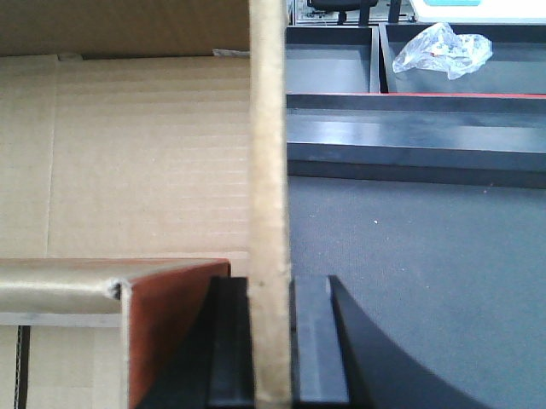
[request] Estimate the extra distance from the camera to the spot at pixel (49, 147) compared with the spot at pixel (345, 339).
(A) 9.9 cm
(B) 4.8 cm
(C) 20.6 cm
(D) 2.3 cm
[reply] C
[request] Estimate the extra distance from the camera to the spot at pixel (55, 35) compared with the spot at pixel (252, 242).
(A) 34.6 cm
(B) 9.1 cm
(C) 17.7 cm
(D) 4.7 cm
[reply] C
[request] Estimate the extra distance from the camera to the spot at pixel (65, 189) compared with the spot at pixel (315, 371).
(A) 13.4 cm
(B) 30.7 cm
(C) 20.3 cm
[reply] C
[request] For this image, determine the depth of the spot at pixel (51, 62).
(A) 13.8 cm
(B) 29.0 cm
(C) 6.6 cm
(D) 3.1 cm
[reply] B
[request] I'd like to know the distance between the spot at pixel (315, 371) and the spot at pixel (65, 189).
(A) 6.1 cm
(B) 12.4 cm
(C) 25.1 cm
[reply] C
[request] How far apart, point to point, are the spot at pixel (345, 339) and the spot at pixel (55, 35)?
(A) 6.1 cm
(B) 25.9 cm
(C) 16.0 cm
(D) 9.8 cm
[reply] B
